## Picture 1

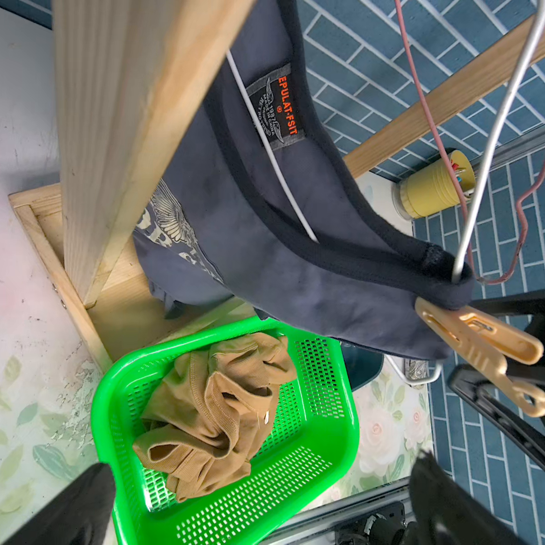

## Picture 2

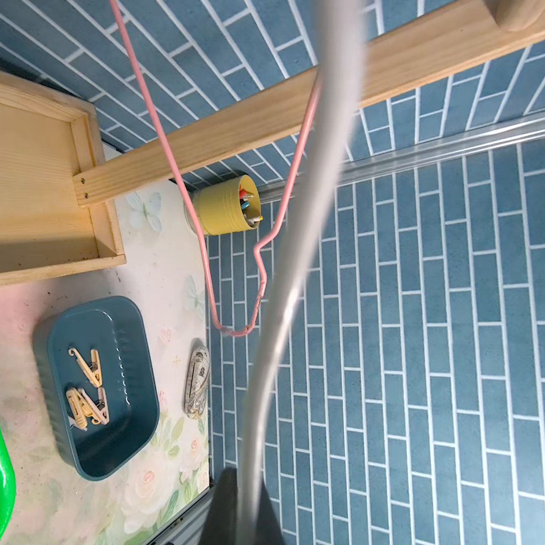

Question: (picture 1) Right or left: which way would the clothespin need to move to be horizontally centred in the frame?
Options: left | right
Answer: left

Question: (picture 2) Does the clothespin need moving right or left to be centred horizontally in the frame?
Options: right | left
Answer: right

